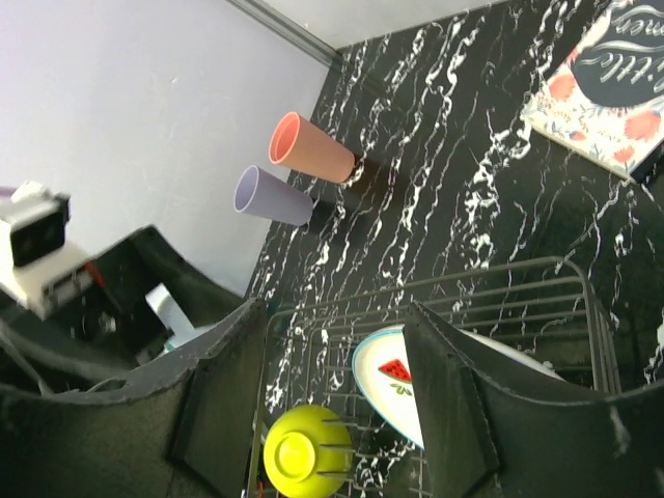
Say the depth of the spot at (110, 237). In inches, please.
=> 29.7
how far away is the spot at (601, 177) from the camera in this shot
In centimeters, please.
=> 37.8
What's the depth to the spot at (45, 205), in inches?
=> 10.9
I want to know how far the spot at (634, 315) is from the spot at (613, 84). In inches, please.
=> 8.2
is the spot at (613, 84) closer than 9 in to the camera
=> No
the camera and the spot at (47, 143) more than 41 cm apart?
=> Yes
